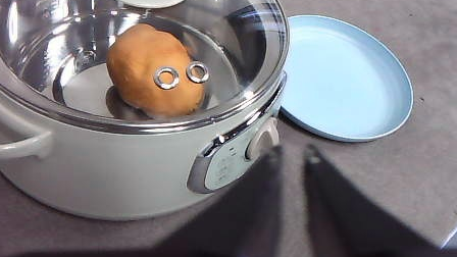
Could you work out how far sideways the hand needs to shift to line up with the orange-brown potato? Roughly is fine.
Left: 124 millimeters
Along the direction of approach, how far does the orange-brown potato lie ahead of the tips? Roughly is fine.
240 millimeters
